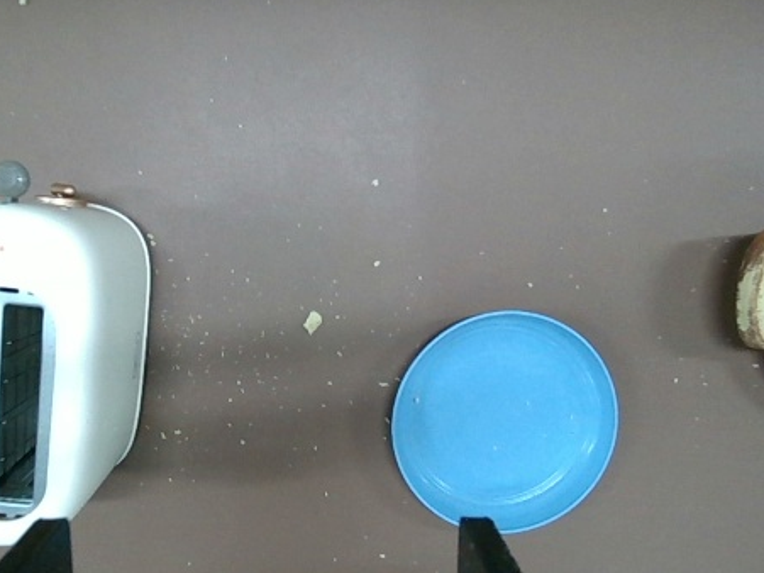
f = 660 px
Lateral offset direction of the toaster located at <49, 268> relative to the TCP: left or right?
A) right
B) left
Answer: B
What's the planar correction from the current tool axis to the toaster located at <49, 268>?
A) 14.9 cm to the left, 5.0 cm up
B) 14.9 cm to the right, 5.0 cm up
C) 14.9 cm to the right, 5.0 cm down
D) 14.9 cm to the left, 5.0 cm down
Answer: A
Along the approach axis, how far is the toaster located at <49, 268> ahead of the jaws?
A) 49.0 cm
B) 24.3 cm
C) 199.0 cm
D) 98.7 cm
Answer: B
